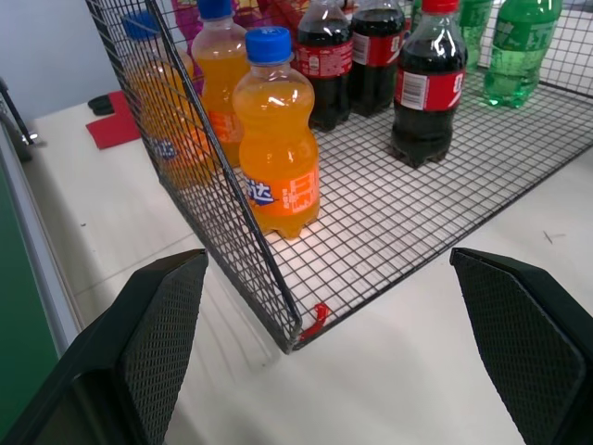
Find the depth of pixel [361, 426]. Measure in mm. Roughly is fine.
199 mm
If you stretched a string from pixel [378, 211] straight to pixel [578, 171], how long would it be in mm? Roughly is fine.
202 mm
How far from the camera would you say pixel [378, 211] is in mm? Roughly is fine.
326 mm
